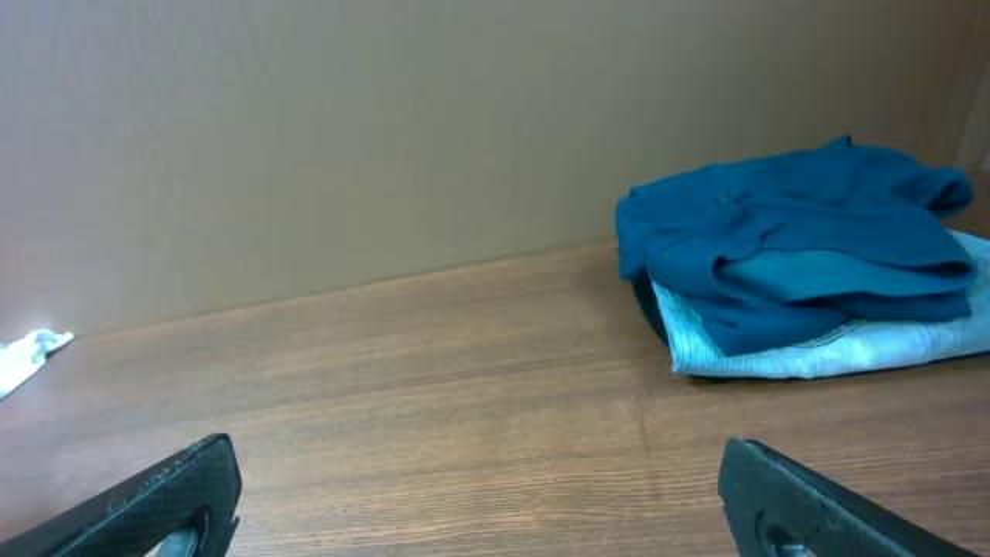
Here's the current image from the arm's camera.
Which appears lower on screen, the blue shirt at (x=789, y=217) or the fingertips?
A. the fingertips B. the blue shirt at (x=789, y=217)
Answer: A
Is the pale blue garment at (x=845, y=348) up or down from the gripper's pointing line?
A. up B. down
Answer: B
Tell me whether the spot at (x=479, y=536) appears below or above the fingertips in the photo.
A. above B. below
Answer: B
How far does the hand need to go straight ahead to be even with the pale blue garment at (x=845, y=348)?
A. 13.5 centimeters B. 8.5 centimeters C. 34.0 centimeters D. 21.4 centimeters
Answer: D
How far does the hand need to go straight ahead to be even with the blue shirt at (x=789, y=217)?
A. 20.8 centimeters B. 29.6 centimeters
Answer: B
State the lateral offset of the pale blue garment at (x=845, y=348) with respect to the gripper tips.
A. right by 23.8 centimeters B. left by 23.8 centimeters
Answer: A
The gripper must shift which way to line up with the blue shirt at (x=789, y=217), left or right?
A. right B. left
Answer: A
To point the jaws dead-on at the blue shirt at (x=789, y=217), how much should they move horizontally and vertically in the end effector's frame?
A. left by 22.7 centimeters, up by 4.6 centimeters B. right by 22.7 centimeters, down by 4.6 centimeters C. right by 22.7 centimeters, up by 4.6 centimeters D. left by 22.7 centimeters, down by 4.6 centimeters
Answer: B
